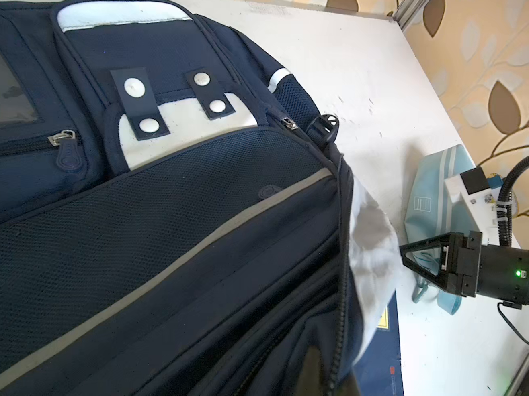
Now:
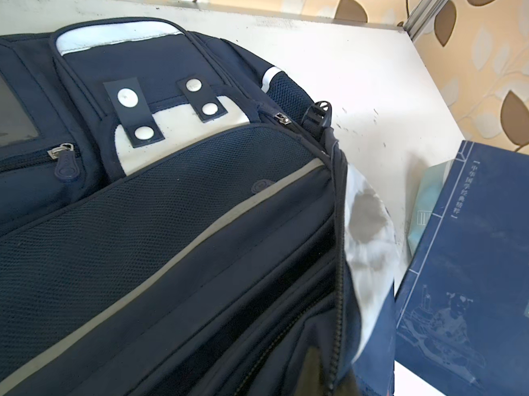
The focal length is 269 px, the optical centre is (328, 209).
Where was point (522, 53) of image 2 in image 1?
[509, 43]
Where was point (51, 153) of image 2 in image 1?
[52, 139]
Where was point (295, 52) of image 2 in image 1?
[289, 40]
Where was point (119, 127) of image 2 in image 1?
[124, 117]
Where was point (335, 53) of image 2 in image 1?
[329, 41]
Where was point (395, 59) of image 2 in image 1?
[387, 49]
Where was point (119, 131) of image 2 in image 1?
[124, 121]
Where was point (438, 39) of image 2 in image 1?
[427, 30]
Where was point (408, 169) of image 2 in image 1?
[405, 158]
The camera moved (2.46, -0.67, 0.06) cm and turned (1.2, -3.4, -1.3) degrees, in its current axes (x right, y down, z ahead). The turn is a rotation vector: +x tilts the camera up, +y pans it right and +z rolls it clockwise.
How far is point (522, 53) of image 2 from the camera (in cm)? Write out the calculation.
Same point in image 1: (509, 43)
Lens distortion: small, but non-square pixels can throw off triangulation
Estimated depth ≈ 53.8 cm
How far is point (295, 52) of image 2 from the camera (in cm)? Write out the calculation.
Same point in image 1: (289, 40)
Lens distortion: small, but non-square pixels can throw off triangulation
Estimated depth ≈ 46.3 cm
